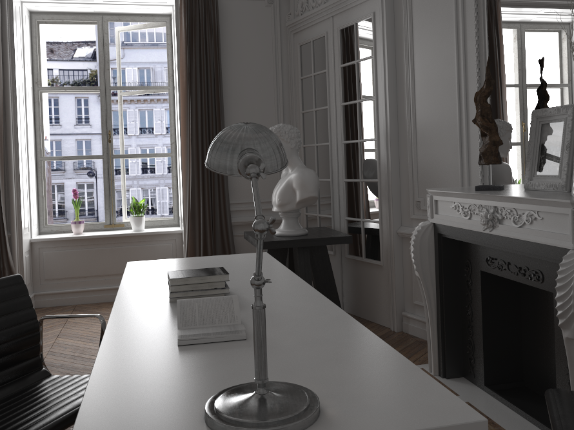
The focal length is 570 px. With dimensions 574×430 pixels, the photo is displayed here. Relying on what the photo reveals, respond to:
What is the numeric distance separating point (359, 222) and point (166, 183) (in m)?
4.91

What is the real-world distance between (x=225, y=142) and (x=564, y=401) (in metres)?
1.33

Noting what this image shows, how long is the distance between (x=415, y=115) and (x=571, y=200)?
6.69 ft

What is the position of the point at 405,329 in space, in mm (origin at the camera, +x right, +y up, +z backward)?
(916, -879, -4475)

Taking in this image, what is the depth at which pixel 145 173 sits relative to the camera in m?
8.96

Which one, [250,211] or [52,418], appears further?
[250,211]

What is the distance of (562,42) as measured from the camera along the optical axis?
282 centimetres

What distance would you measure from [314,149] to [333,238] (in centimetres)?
123

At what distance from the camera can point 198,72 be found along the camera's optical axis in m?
5.46

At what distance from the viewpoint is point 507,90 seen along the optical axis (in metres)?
3.30

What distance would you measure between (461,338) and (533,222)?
1166 mm

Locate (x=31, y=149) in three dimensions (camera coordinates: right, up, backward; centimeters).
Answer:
(-258, 66, -571)

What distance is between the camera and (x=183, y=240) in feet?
19.0

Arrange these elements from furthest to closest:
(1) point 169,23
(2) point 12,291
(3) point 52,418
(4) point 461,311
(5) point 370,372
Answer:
(1) point 169,23
(4) point 461,311
(2) point 12,291
(3) point 52,418
(5) point 370,372

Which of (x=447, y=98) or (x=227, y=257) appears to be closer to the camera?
(x=227, y=257)

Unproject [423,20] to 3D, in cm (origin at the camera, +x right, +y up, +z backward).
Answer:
(99, 141, -404)

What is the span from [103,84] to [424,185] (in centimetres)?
366

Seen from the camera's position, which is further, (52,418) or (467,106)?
(467,106)

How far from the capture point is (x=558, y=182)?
2.84m

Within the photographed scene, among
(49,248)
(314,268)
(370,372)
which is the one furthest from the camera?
(49,248)

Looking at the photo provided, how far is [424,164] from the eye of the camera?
13.7 feet

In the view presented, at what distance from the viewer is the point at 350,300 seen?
5064mm

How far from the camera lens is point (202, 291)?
2513mm
